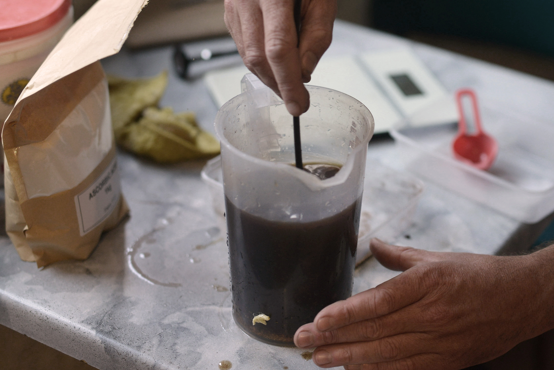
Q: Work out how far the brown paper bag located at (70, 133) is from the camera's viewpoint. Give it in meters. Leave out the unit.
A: 0.851
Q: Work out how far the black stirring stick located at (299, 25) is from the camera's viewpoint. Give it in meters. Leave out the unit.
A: 0.805
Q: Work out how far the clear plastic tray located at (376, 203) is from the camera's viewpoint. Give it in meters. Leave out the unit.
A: 0.970
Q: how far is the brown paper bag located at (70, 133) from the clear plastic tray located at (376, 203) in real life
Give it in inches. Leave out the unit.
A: 10.5
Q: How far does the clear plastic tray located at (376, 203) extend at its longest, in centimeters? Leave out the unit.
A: 18.1
